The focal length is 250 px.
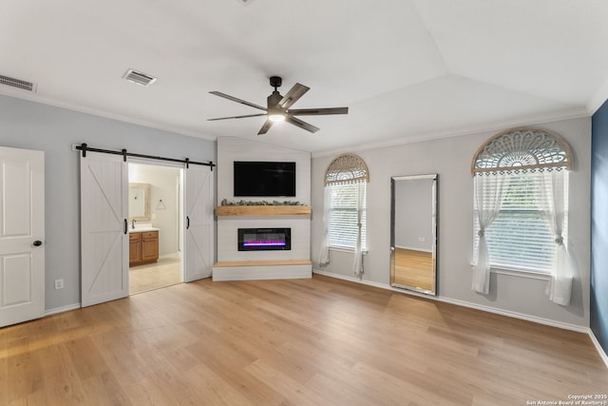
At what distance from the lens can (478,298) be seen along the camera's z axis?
11.9 ft

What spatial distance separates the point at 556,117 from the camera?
3.10 m

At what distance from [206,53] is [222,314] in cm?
306

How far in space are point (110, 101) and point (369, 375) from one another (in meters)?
4.38

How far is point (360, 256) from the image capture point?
4.78 m

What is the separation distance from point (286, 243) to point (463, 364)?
3.60m

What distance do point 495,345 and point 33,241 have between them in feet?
18.1

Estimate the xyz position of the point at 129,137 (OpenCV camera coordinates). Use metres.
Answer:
(-2.77, -1.04, 4.02)

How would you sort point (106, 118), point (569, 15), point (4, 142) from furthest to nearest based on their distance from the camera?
point (106, 118), point (4, 142), point (569, 15)

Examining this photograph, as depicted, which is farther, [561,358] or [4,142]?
[4,142]

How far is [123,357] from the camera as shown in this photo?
7.97 ft

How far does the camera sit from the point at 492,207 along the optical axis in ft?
11.5

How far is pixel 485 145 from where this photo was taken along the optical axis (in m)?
3.57

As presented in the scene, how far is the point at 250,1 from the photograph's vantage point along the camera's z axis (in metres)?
1.68

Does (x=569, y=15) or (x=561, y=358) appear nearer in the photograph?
(x=569, y=15)

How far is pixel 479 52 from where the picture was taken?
217cm

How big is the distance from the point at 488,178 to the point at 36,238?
6.01 metres

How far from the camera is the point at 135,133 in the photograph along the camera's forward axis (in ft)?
13.4

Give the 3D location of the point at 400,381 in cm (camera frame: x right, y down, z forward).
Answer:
(81, 150, 213)

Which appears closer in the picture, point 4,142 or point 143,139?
point 4,142

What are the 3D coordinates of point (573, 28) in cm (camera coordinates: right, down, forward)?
(181, -117, 169)

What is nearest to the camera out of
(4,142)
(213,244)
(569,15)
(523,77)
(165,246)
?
(569,15)

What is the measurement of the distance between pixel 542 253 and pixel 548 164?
112 cm
